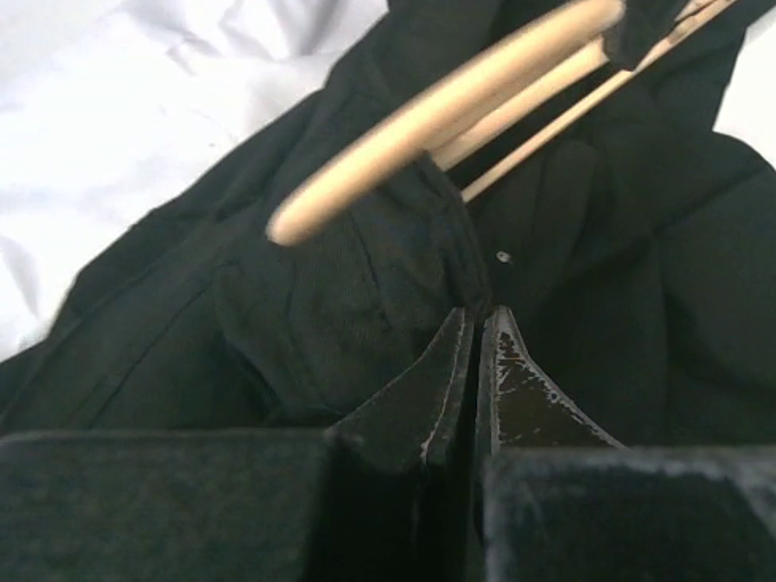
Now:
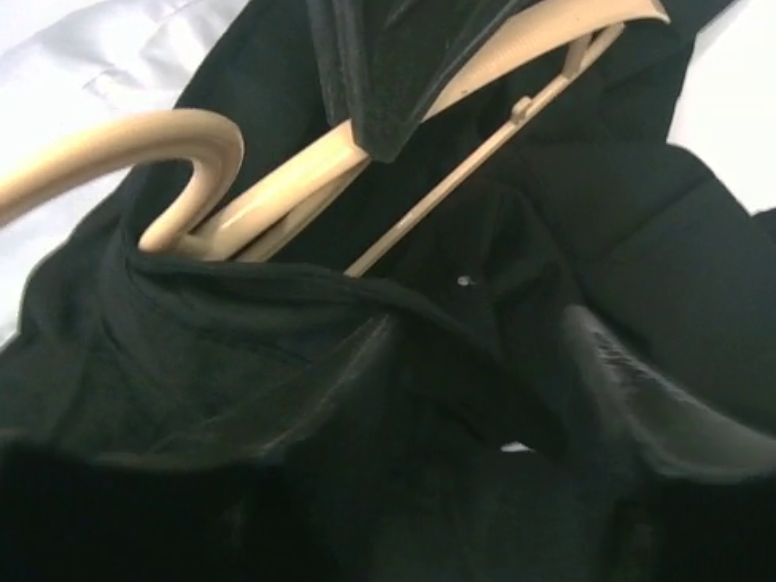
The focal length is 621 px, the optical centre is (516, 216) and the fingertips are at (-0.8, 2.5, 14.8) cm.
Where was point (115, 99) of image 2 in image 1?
[195, 66]
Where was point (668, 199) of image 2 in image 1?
[725, 183]
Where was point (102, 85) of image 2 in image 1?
[184, 52]
